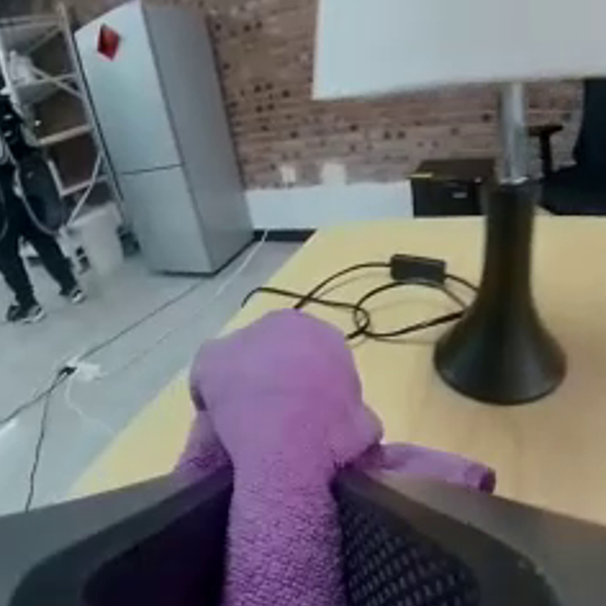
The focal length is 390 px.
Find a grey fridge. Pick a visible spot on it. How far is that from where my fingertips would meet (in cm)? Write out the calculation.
Where the fingertips would meet: at (262, 458), depth: about 10.7 cm
Grey fridge: at (147, 57), depth: about 167.8 cm
Forward = object depth - fingertip depth = 167.8 - 10.7 = 157.1 cm
Right of the fingertips: about -66.6 cm
Down from the fingertips: about -111.7 cm
Straight-line distance = sqrt(forward^2 + right^2 + down^2) = sqrt(157.1^2 + (-66.6)^2 + (-111.7)^2) = 203.9 cm
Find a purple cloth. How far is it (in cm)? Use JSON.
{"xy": [286, 417], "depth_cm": 10.2}
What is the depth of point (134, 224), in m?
2.270
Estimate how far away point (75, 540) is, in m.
0.063
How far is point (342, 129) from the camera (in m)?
2.036
